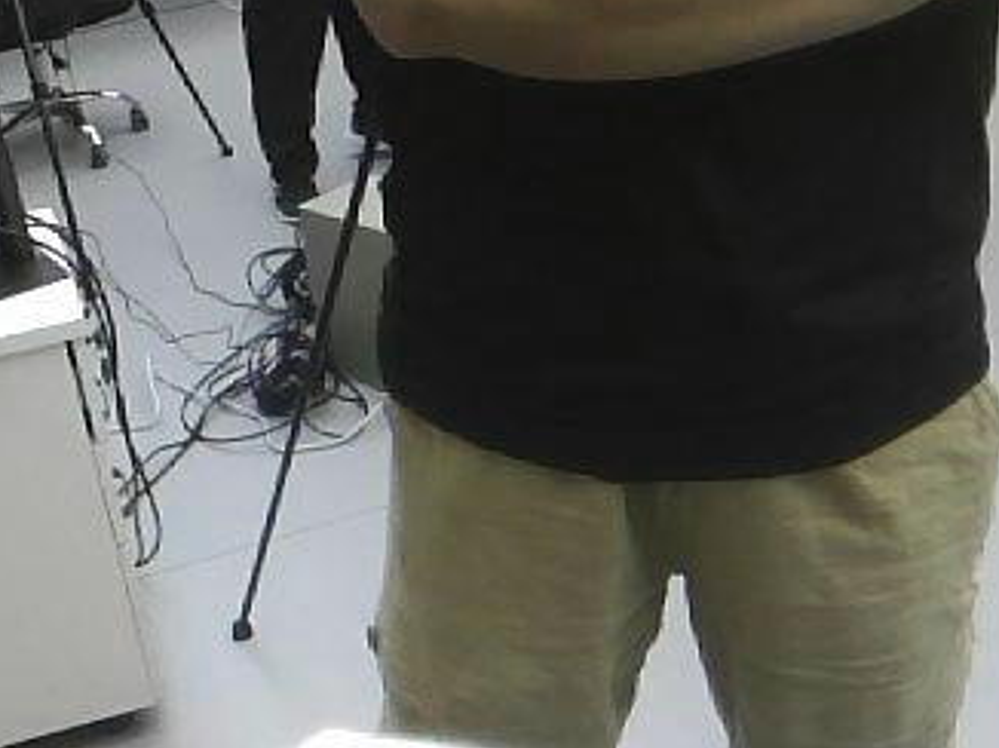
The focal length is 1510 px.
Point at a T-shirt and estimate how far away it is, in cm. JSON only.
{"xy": [700, 277], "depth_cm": 80.5}
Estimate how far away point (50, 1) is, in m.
3.811
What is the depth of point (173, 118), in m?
4.053
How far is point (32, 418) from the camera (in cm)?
178.2
